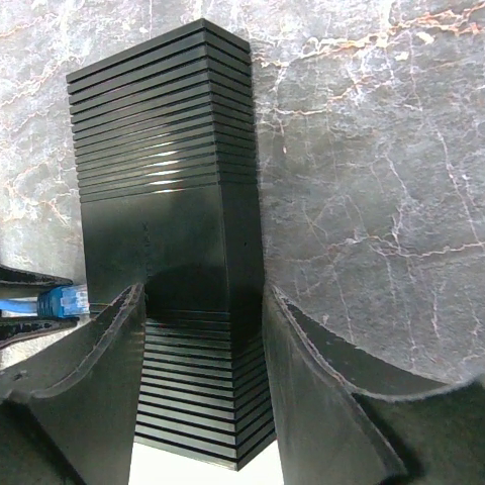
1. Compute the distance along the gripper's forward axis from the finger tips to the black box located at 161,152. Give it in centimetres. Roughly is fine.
About 3 centimetres
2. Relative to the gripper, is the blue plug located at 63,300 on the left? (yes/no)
Yes
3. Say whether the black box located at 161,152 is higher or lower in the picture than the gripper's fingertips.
Higher
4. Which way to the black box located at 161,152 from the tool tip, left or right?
Left
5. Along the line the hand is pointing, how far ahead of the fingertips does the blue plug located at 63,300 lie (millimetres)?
About 22 millimetres
